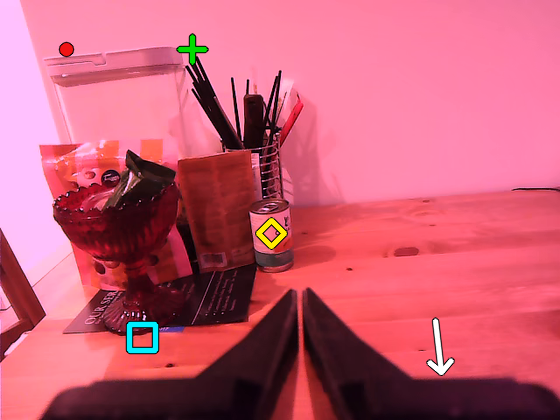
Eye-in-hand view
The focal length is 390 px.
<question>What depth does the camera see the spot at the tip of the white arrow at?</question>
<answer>Approx. 34.0 cm</answer>
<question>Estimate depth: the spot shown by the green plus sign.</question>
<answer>Approx. 66.7 cm</answer>
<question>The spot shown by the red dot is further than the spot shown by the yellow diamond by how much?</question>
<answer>Approx. 16.9 cm</answer>
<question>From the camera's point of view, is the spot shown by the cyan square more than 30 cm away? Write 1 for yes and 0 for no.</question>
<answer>1</answer>
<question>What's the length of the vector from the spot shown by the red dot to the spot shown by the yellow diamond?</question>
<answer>Approx. 49.8 cm</answer>
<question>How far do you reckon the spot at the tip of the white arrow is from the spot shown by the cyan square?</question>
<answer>Approx. 30.2 cm</answer>
